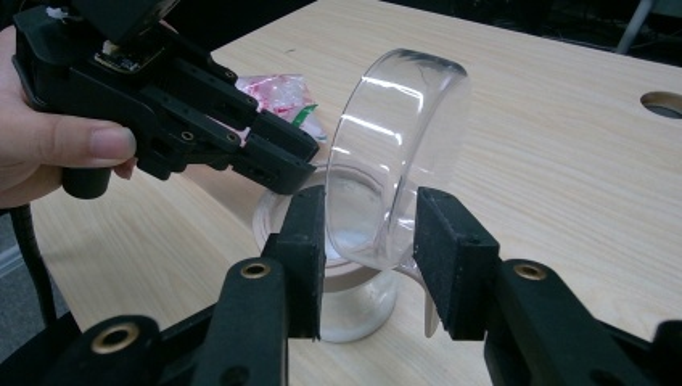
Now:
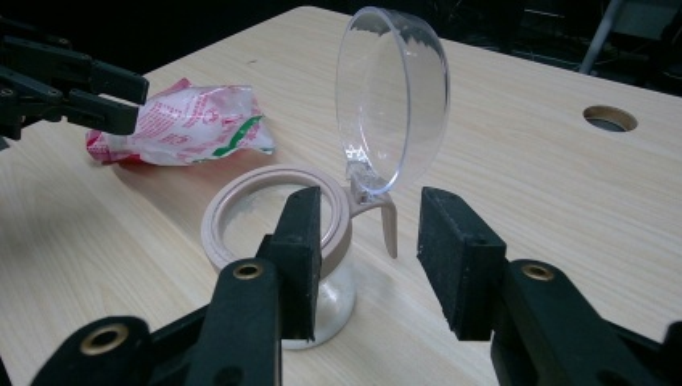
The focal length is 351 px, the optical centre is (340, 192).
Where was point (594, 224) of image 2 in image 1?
[660, 214]
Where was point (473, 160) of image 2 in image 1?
[527, 148]
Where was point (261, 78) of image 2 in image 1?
[301, 66]
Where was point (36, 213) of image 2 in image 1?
[97, 201]
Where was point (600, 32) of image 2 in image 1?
[639, 14]
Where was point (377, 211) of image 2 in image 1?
hidden
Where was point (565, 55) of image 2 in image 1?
[597, 39]
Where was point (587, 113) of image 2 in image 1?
[645, 99]
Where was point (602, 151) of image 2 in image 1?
[664, 139]
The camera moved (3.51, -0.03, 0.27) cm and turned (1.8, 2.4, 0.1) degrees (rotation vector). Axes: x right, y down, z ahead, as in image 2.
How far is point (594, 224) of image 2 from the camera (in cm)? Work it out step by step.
Same point in image 1: (660, 214)
Lens distortion: small
With the camera's turn undone = (660, 214) rotated by (-1.8, -2.4, -0.1) degrees = (635, 224)
Shift in x = 635 - 594 = 41 px
Pixels from centre = 635 - 340 = 295 px
Depth = (focal length · move right - pixels from centre · move ahead) / shift = (351 · 3.51 - 295 · 0.27) / 41 = (1232.01 - 79.65) / 41 = 1152.36 / 41 = 28.1 cm
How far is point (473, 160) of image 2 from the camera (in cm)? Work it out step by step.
Same point in image 1: (527, 148)
Lens distortion: small
With the camera's turn undone = (527, 148) rotated by (-1.8, -2.4, -0.1) degrees = (508, 160)
Shift in x = 508 - 473 = 35 px
Pixels from centre = 508 - 340 = 168 px
Depth = (focal length · move right - pixels from centre · move ahead) / shift = (351 · 3.51 - 168 · 0.27) / 35 = (1232.01 - 45.36) / 35 = 1186.65 / 35 = 33.9 cm
